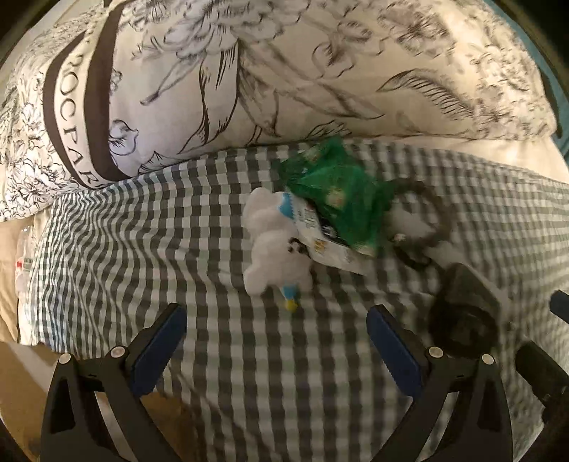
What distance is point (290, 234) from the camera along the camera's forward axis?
0.128 meters

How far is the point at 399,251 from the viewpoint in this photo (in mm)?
152

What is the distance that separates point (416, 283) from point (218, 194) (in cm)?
17.7

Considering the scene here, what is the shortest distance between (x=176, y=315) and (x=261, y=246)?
62mm

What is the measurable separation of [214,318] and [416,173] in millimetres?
215

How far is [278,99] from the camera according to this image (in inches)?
5.61

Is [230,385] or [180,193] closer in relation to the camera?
[230,385]

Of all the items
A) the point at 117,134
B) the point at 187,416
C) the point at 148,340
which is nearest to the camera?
the point at 148,340

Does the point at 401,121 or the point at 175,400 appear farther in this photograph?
the point at 401,121

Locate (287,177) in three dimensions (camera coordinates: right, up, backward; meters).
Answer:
(0.007, 0.043, -0.141)

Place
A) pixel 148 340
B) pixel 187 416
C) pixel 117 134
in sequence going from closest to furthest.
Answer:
pixel 148 340 → pixel 187 416 → pixel 117 134

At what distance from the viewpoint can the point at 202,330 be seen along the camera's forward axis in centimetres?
15.2

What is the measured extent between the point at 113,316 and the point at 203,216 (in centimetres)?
14.0

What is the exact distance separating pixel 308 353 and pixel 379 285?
0.229 ft

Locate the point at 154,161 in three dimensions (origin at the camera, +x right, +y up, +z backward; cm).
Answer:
(-11.9, 7.9, -17.9)

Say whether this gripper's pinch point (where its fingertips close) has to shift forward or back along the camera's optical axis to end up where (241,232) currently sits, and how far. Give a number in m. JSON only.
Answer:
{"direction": "forward", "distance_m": 0.041}

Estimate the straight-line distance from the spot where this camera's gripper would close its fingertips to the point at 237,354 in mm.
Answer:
55

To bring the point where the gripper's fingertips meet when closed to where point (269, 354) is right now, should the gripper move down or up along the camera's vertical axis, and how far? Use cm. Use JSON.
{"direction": "down", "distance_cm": 4.3}

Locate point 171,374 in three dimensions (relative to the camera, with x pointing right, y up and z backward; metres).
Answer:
(-0.086, -0.107, -0.142)

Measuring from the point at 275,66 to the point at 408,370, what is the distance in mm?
201

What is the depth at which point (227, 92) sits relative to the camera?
13.7 centimetres

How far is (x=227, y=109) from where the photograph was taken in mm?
146

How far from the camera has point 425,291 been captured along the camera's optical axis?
0.137m

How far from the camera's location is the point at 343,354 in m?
0.133

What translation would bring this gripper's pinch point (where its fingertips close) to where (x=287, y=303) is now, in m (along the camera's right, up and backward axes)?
(0.008, -0.005, -0.011)

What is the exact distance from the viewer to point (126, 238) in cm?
18.6

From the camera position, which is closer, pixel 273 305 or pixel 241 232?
pixel 273 305
